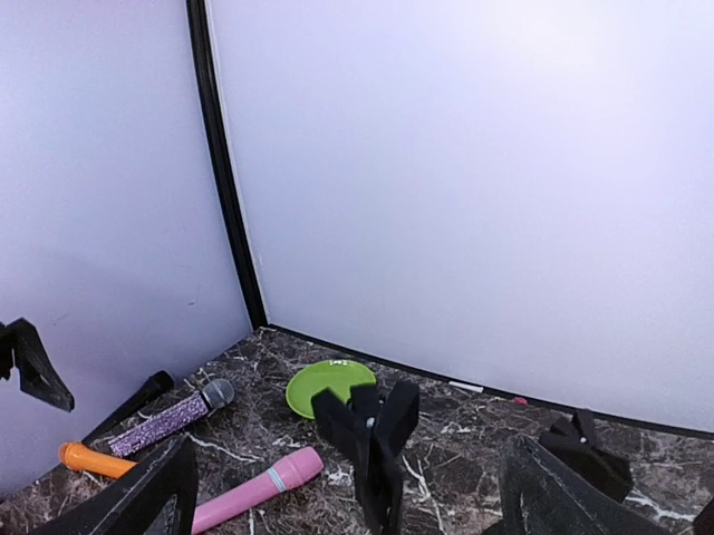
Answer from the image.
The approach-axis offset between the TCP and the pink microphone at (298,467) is 23 cm.
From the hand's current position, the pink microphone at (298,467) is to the left.
